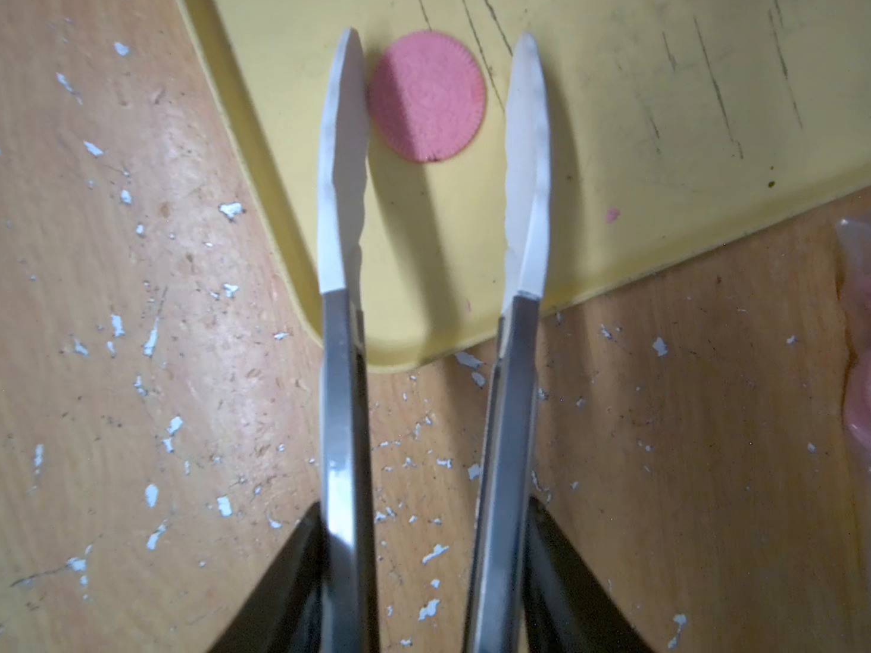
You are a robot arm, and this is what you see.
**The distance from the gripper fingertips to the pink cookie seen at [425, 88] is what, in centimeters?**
13.2

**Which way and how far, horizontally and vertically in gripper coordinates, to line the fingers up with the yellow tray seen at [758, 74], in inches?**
right: 5.2 / up: 3.5

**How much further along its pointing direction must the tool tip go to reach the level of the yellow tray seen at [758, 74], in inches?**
4.5

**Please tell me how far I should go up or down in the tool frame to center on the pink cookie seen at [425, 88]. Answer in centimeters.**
up: 8.4

